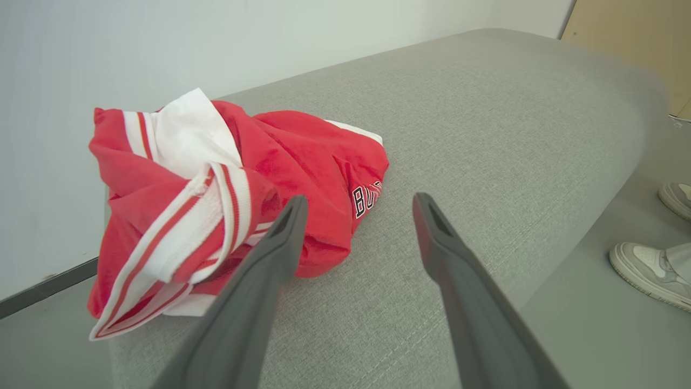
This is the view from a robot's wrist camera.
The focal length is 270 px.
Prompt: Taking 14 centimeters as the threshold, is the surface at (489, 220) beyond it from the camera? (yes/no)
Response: Yes

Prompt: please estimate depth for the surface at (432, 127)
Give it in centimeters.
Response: 34.9 centimeters

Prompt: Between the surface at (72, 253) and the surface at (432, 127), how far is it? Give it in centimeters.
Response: 74.0 centimeters

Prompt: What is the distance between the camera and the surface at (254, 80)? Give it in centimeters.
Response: 58.4 centimeters

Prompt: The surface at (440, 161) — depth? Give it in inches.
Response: 11.9 inches

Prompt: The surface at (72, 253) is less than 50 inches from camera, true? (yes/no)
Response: Yes

